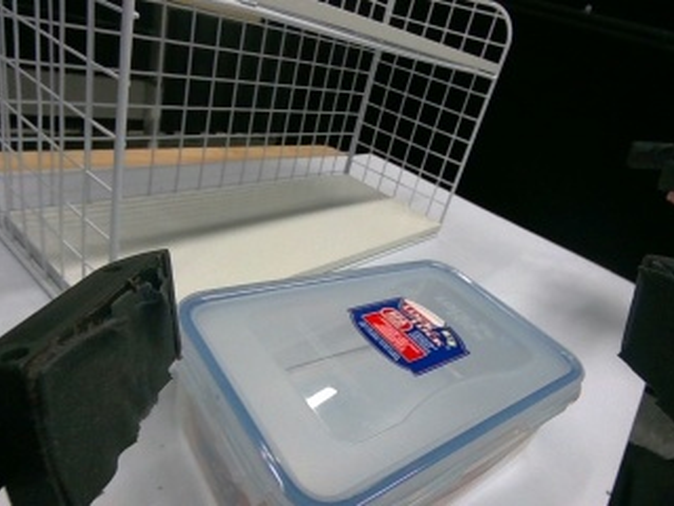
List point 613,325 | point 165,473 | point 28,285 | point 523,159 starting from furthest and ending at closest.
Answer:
point 523,159 → point 613,325 → point 28,285 → point 165,473

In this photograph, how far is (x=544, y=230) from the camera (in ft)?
3.52

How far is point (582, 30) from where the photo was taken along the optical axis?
96.6cm

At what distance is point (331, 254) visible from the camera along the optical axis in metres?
0.41

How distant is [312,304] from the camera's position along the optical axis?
0.760 feet

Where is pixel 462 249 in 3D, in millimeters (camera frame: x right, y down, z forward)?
(147, -4, 531)

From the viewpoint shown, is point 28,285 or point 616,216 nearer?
point 28,285

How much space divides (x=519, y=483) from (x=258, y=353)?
170mm

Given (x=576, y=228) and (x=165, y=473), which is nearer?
(x=165, y=473)

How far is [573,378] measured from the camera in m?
0.23

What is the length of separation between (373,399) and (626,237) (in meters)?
1.00

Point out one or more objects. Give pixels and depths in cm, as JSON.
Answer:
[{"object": "box", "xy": [375, 370], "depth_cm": 19.9}]

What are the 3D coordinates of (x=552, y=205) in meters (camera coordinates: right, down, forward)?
(0.509, -0.112, 1.052)

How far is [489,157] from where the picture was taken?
1124 millimetres

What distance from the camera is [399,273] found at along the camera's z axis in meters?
0.28

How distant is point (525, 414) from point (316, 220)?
297mm

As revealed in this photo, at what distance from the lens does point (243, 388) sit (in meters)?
0.17
